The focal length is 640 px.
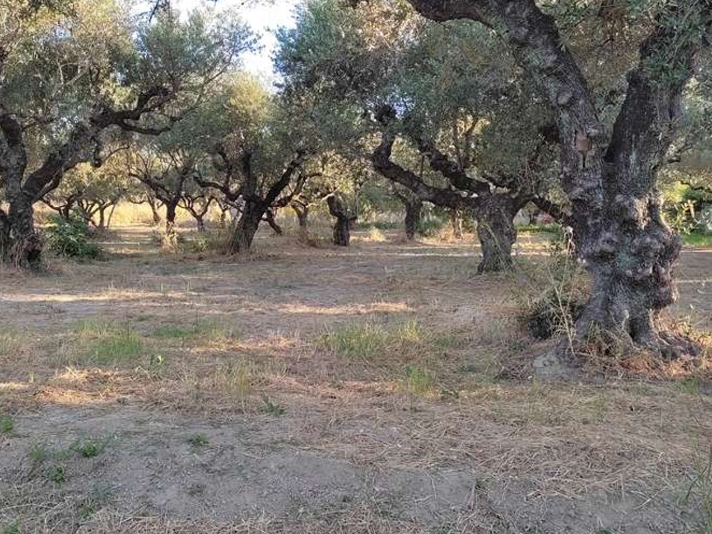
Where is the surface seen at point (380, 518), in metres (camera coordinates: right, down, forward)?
(0.11, 1.12, 2.91)

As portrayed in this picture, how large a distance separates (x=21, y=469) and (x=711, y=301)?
11.1m

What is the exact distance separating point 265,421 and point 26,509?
152 centimetres

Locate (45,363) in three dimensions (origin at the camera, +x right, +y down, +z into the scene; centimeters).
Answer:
(-276, 86, 554)

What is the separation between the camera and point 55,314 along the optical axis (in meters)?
9.04

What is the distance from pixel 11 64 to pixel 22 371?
1107 cm

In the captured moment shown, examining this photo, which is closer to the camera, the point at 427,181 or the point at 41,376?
the point at 41,376

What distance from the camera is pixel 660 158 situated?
5.63 metres

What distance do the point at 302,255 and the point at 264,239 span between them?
571cm

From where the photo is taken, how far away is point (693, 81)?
613 cm

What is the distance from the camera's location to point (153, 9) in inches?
257

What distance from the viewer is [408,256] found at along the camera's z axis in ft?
72.4

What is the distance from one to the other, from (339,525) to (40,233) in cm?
1713

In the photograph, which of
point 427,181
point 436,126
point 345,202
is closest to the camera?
point 436,126

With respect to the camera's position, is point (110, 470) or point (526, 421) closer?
point (110, 470)

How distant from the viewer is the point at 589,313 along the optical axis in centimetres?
580

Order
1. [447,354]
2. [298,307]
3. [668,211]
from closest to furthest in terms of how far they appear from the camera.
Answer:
[447,354] < [668,211] < [298,307]

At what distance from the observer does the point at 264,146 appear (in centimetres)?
2024

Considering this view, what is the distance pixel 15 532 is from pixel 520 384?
3784mm

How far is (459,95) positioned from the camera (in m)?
12.6

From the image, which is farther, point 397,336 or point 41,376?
point 397,336

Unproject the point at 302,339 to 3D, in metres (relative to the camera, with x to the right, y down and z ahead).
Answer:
(-0.60, 0.80, 7.13)

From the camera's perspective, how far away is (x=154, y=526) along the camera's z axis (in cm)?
279
